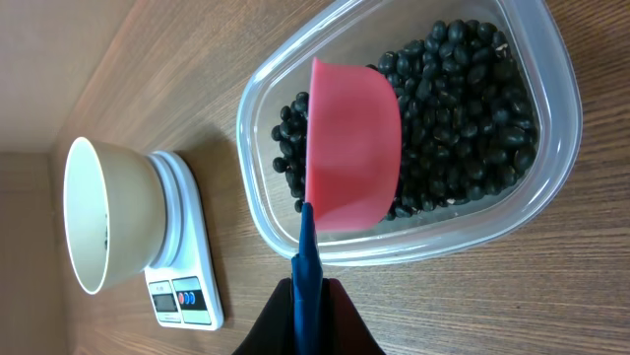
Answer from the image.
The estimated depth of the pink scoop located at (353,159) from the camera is 4 inches.
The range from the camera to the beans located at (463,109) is 6 inches.
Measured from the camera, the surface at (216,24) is 13 inches away.
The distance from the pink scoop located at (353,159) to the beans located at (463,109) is 3 inches.
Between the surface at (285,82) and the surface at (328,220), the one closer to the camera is the surface at (328,220).
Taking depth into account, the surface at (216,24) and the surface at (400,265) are 12 inches apart.
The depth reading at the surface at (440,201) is 6 inches.
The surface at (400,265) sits 8 inches from the camera.
